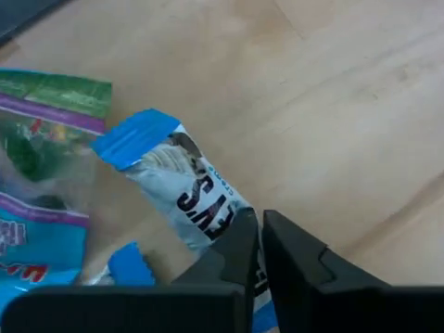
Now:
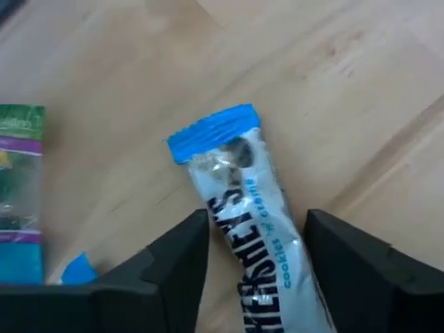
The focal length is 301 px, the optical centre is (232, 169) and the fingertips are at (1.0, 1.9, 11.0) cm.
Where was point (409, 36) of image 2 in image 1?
out of view
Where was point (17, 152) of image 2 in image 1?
[75, 128]
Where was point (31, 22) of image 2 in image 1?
[102, 1]
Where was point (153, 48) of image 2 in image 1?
[229, 48]
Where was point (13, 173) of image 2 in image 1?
[68, 151]
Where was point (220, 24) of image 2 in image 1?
[300, 34]
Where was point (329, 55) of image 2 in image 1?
[400, 80]
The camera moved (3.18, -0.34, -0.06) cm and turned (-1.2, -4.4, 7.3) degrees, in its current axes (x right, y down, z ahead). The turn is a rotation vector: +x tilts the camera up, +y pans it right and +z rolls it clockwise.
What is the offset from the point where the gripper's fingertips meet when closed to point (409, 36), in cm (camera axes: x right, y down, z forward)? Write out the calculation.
Same point in image 1: out of view, so can't triangulate
Depth by eye ≈ 10.3 cm
Right of the camera = (x − centre x) × depth ÷ focal length = (409 − 232) × 10.3 ÷ 301 = 6.1 cm
Down from the camera = (y − centre y) × depth ÷ focal length = (36 − 169) × 10.3 ÷ 301 = -4.6 cm
Offset = (right, down, depth) − fingertips = (6.1, -4.6, 10.3) − (1.0, 1.9, 11.0) = (5.1, -6.5, -0.7) cm
Between the fingers? no
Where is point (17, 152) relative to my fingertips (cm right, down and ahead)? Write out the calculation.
Same point in image 1: (75, 128)
Lens distortion: small
Without the rotation = (75, 128) rotated by (1.2, 4.4, -7.3) degrees = (99, 141)
Disparity in x = 99 − 17 = 82 px
Pixels from centre = 99 − 232 = -133 px
Depth = (focal length × move right − pixels from centre × move ahead) ÷ disparity = (301 × 3.18 − (-133) × (-0.06)) ÷ 82 = (957.18 − 7.98) ÷ 82 = 949.2 ÷ 82 = 11.6 cm
Right of the camera = (x − centre x) × depth ÷ focal length = (17 − 232) × 11.6 ÷ 301 = -8.3 cm
Down from the camera = (y − centre y) × depth ÷ focal length = (152 − 169) × 11.6 ÷ 301 = -0.7 cm
Offset = (right, down, depth) − fingertips = (-8.3, -0.7, 11.6) − (1.0, 1.9, 11.0) = (-9.3, -2.6, 0.6) cm
Between the fingers? no
